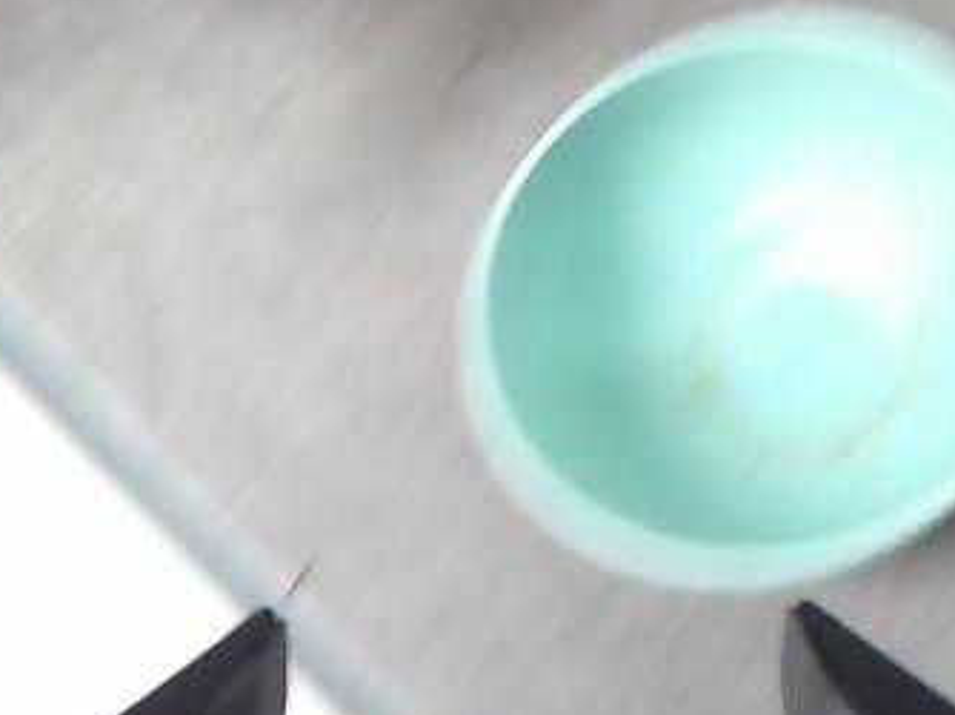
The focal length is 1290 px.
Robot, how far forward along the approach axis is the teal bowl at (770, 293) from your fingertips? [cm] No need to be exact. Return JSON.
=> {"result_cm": 19}
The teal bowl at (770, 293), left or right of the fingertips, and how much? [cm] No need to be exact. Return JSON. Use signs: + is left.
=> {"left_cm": -6}
